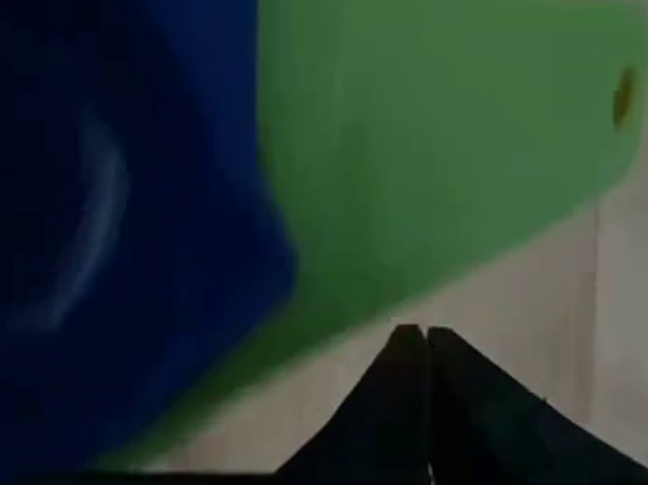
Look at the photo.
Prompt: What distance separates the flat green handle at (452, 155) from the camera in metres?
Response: 0.153 metres

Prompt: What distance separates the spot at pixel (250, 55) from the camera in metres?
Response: 0.125 metres

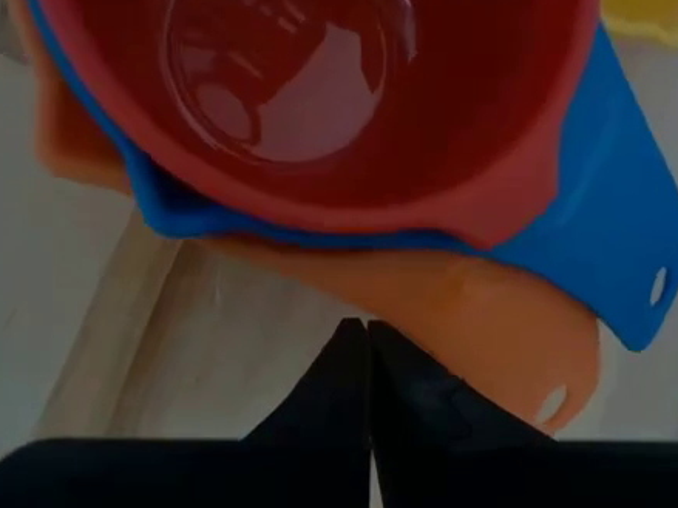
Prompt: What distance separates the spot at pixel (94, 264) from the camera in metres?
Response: 0.113 metres

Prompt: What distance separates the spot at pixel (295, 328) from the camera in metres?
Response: 0.130 metres

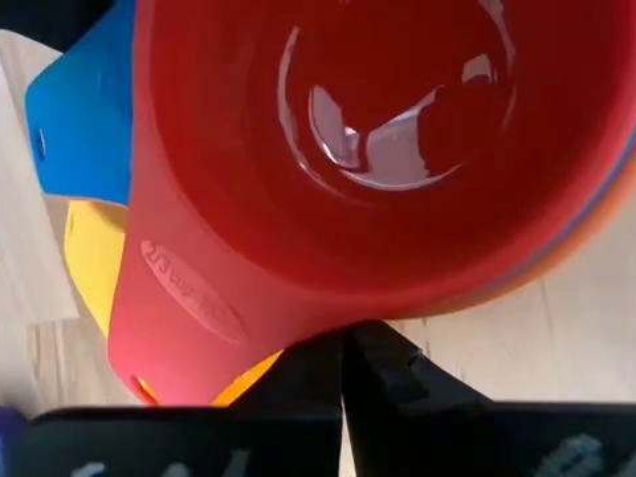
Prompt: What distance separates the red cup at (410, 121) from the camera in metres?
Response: 0.109 metres

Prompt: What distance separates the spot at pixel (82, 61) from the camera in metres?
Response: 0.101 metres

